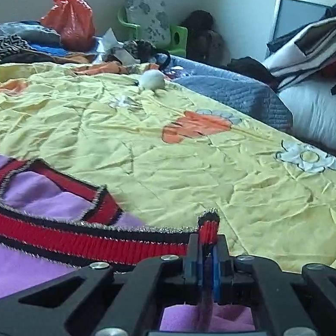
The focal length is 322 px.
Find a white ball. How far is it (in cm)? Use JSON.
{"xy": [153, 80], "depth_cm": 69.9}
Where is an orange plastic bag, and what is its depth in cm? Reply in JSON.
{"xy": [69, 21], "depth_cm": 139.0}
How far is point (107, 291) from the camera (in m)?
0.079
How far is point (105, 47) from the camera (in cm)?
86.5
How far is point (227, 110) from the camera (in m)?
0.635
